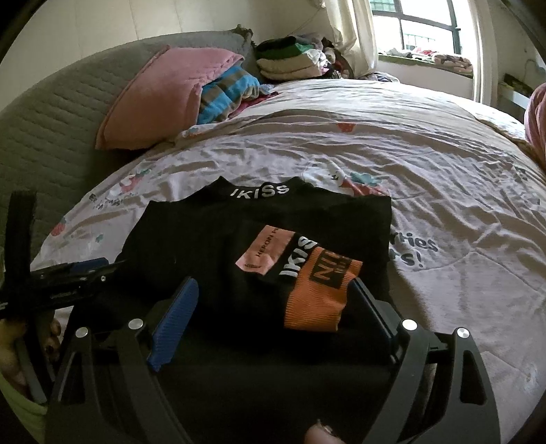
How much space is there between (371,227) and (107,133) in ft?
2.980

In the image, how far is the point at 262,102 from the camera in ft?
3.054

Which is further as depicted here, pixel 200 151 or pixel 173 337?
pixel 200 151

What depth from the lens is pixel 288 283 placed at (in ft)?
0.637

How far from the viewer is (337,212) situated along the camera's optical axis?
10.21 inches

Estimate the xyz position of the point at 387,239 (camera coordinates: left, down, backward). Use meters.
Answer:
(-0.124, 0.019, -0.208)

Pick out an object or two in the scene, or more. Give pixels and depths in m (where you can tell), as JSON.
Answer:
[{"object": "pink pillow", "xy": [164, 97], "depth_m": 0.553}, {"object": "blue striped cloth", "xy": [226, 90], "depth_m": 0.687}, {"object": "green quilted headboard", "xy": [49, 118]}, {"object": "lettered collar", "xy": [259, 192], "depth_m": 0.322}]

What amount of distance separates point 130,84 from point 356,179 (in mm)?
975

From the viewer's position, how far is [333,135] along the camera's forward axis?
44.5 cm

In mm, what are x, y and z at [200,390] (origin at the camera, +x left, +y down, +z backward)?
(56, 129, -118)

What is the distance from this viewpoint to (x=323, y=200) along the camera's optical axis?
0.293m

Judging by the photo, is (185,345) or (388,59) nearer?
(185,345)

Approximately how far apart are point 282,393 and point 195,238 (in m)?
0.214

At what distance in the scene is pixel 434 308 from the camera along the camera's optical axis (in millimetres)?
146

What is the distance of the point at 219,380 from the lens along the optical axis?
125mm

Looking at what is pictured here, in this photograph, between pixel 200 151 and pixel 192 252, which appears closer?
pixel 192 252

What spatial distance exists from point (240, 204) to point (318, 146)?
22.6 cm

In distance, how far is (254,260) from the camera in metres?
0.225
